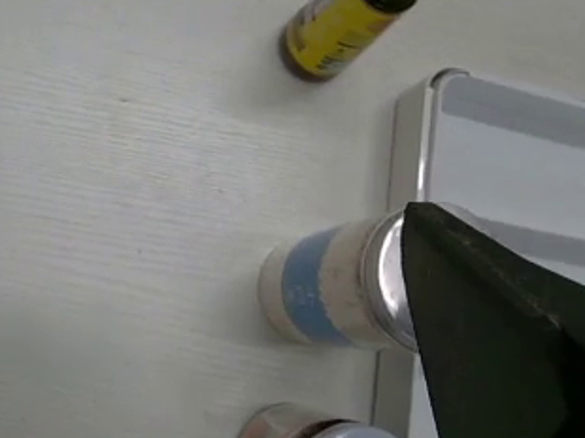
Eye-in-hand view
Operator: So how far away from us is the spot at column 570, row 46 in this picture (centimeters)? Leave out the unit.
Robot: 52.3
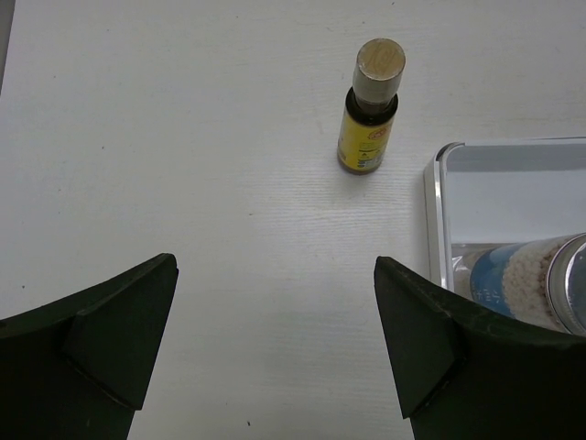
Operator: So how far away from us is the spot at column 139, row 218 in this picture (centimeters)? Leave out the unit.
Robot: 36.6
